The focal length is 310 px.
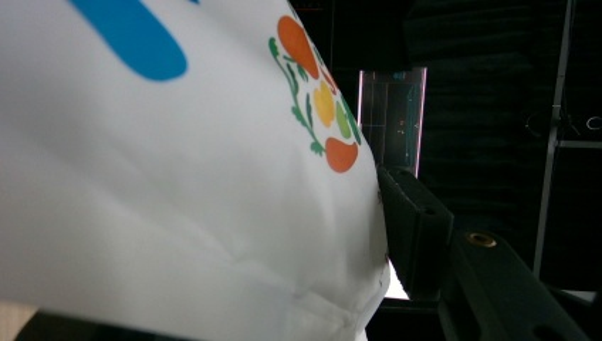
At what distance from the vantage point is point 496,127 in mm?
2425

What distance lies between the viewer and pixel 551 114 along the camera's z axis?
2360mm

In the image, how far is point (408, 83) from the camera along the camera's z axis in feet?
7.826

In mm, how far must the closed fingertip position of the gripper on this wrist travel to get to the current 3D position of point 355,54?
1979

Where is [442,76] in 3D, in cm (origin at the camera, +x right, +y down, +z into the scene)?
(109.0, -72.5, 236.5)

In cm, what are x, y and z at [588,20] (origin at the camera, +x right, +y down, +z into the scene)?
(208.3, -108.3, 223.0)

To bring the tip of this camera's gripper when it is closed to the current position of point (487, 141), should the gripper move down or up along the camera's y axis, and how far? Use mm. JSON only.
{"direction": "up", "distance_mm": 237}

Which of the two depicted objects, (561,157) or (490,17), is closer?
(490,17)

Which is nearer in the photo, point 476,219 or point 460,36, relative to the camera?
point 460,36

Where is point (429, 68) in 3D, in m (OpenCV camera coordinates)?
(0.986, -0.775, 2.353)

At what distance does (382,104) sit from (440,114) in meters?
0.467

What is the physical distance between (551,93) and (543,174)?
25.06 inches

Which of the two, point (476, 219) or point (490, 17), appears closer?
point (490, 17)

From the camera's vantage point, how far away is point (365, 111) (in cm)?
247.8

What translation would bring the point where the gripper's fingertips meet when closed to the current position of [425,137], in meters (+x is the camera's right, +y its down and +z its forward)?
(1.000, -0.274, 2.381)

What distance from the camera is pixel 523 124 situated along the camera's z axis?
2408mm

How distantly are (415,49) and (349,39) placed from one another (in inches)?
27.50

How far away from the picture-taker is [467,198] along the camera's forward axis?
2567 millimetres

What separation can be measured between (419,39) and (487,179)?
4.130ft

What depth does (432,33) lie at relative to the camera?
7.499 feet

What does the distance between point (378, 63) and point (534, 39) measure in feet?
4.457

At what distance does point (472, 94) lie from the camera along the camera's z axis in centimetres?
238.7

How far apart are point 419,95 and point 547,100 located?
971 millimetres

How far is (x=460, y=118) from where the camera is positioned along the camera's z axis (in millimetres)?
2435
